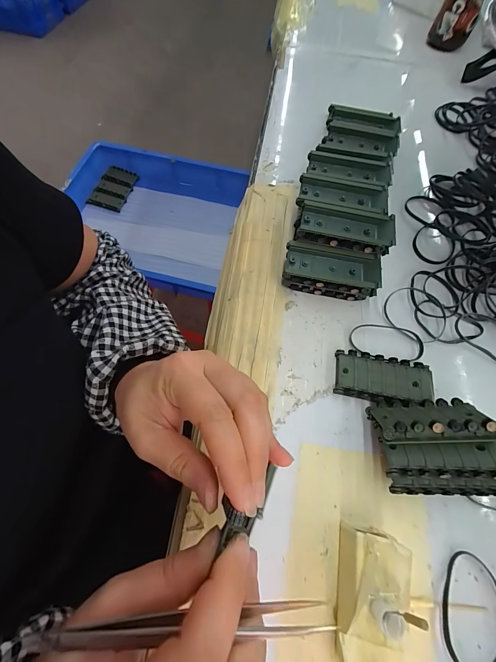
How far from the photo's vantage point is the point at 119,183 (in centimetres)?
72.1

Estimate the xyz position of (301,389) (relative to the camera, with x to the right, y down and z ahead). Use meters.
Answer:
(0.051, 0.054, 0.289)

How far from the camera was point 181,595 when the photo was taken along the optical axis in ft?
0.43

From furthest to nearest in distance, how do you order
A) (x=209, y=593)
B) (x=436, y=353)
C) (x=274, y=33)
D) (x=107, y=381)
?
(x=274, y=33) > (x=436, y=353) > (x=107, y=381) > (x=209, y=593)

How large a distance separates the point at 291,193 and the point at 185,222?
40.0 centimetres

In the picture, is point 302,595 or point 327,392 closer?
point 302,595

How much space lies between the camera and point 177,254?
676mm

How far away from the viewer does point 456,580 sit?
24.6 cm

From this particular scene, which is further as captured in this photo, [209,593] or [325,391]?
[325,391]

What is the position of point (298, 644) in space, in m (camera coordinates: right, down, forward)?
(0.034, 0.218, 0.225)

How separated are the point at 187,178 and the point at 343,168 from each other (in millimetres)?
531

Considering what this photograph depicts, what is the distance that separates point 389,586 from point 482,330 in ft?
0.85

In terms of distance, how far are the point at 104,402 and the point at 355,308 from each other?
0.26m

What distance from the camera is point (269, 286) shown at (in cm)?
32.3

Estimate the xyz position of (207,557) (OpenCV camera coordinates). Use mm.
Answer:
(-19, 100, 137)

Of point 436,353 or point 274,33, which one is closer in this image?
point 436,353

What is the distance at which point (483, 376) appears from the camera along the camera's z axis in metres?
0.31

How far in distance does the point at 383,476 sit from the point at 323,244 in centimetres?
22.6

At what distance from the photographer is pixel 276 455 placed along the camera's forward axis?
0.18 meters

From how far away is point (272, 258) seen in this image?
33.6cm

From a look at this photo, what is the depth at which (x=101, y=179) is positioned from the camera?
723 mm

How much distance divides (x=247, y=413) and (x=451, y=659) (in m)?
0.24

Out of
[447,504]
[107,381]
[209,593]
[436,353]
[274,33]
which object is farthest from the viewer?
[274,33]
